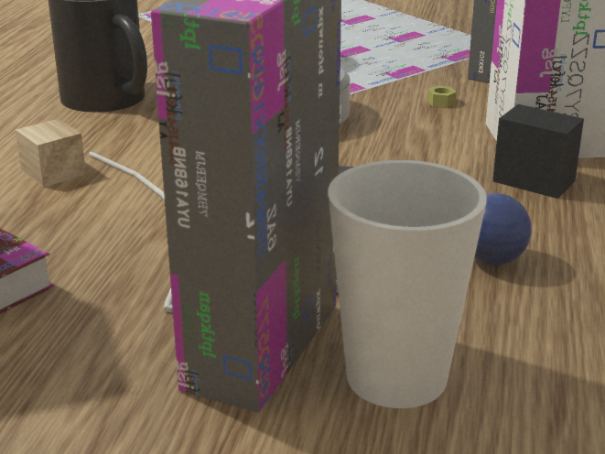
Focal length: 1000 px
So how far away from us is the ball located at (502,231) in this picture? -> 53.5 cm
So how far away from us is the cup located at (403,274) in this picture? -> 40.6 cm
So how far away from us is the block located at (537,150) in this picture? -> 62.6 cm
